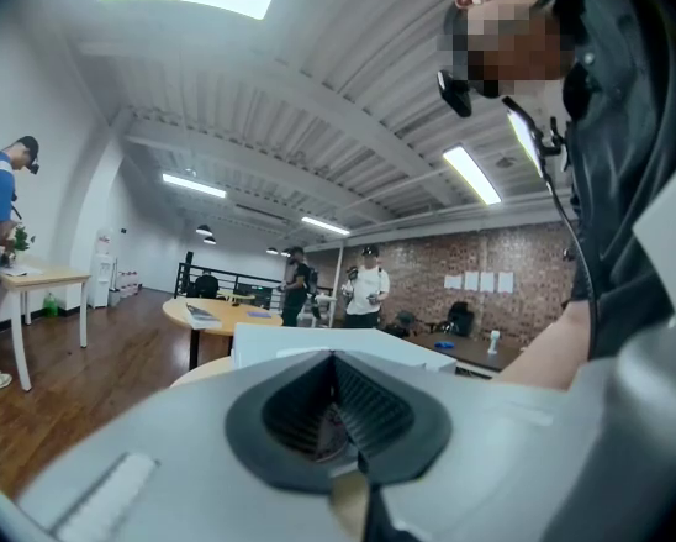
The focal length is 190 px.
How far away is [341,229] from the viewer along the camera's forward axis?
4.154 metres

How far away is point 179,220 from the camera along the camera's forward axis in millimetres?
3905

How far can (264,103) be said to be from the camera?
1532 mm

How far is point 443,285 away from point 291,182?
315.7 centimetres

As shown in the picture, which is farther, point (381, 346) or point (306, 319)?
point (306, 319)

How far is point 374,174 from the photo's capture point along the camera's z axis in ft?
9.184

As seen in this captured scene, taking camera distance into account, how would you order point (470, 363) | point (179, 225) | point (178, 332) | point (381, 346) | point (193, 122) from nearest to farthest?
1. point (381, 346)
2. point (470, 363)
3. point (193, 122)
4. point (178, 332)
5. point (179, 225)

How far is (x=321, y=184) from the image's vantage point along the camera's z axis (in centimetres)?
305.1

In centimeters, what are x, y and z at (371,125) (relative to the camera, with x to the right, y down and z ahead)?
(38.2, -154.2, 164.7)

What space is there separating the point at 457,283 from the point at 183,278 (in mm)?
5794

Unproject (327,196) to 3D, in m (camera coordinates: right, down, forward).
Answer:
(-0.178, -1.311, 3.130)

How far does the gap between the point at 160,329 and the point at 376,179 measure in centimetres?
423.3

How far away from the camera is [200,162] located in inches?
105.42

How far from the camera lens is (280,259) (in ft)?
17.596

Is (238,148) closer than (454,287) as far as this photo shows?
Yes

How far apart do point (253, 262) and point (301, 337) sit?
16.799ft

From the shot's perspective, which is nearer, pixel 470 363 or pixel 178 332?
pixel 470 363

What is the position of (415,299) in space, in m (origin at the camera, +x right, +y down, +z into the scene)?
(1.513, 0.564, 3.524)

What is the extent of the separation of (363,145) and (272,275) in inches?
167.08

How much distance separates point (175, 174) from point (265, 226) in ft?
9.042

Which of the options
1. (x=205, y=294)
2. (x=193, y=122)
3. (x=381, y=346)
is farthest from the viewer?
(x=205, y=294)

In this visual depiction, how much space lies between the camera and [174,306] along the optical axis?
110.5cm

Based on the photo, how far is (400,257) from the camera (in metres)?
4.010
